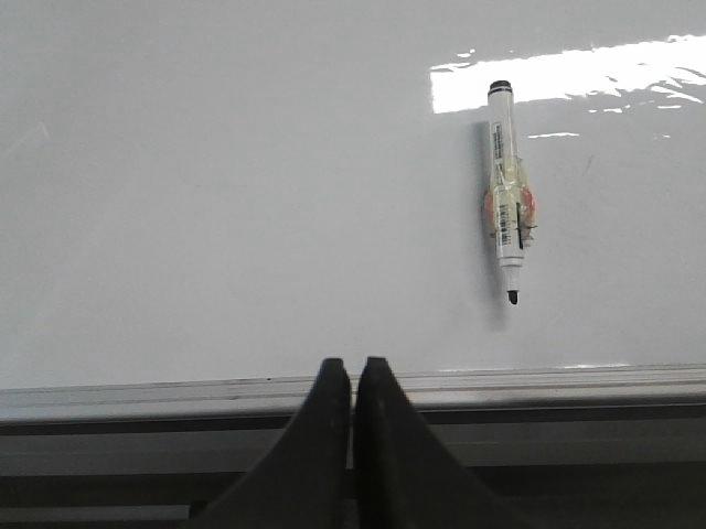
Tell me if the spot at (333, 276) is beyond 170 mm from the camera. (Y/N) Y
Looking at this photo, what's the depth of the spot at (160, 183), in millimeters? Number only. 359
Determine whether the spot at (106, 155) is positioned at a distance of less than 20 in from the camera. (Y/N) Y
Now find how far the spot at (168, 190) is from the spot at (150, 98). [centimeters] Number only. 7.0
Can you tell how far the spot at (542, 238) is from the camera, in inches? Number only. 13.1
